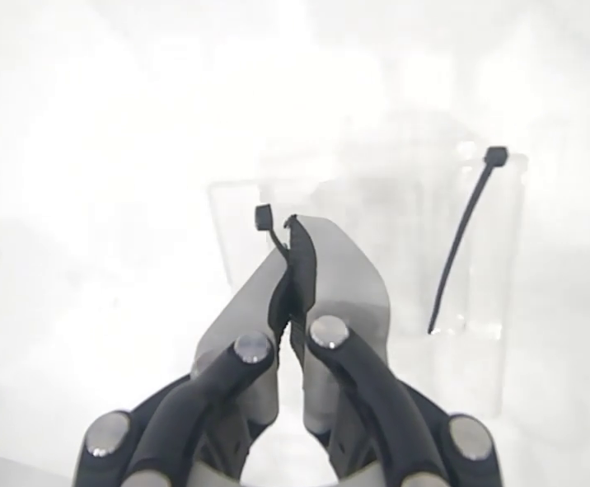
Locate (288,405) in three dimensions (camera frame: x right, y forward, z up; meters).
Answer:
(-0.001, 0.202, -0.089)

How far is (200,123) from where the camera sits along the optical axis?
0.498ft

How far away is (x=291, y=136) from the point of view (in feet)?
0.481

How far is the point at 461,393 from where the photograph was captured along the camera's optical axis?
0.584 feet

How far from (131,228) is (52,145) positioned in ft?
0.166

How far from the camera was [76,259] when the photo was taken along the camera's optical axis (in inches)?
7.66

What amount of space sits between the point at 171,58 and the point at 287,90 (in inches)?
1.84

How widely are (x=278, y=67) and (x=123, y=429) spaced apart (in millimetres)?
124

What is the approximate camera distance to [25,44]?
15.4 centimetres

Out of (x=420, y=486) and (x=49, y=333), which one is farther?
(x=49, y=333)

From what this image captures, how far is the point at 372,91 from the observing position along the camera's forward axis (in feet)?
0.441

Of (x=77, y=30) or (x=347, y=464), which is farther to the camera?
(x=77, y=30)

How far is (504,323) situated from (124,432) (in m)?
0.154

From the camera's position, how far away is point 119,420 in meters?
0.071

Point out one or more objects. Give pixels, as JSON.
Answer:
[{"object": "clear plastic tray", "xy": [498, 337]}]

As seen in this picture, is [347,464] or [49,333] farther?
[49,333]

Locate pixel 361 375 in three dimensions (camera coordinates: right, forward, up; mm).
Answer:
(14, 75, -27)

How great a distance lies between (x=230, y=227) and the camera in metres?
0.168
